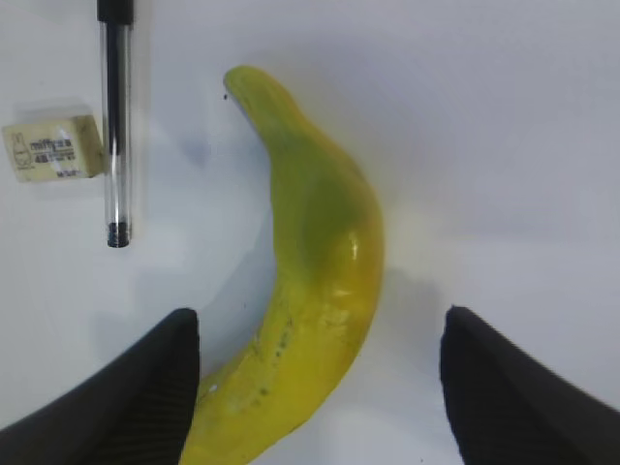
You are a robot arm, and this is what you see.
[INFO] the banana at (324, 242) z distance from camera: 13.7 cm.
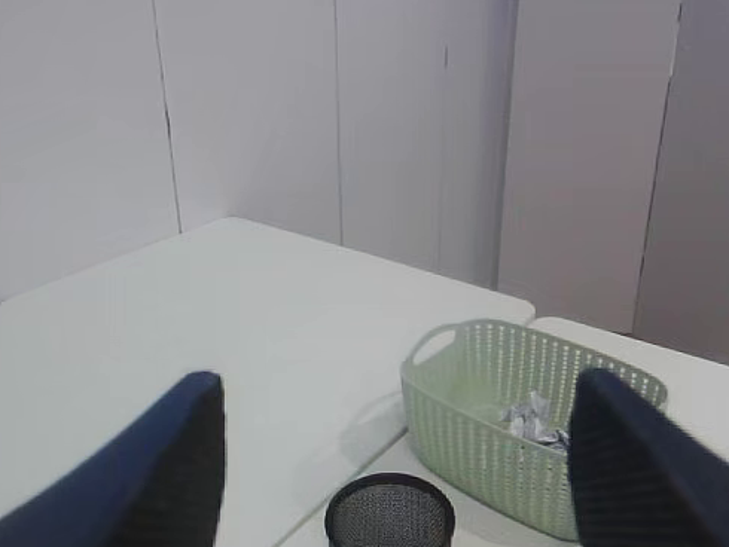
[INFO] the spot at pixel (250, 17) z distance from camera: 126.7 cm.
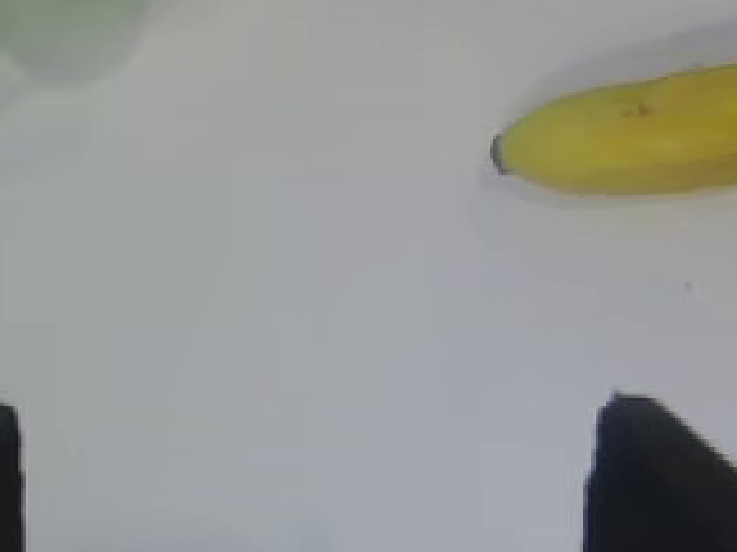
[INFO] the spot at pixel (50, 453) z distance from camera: 51.1 cm.
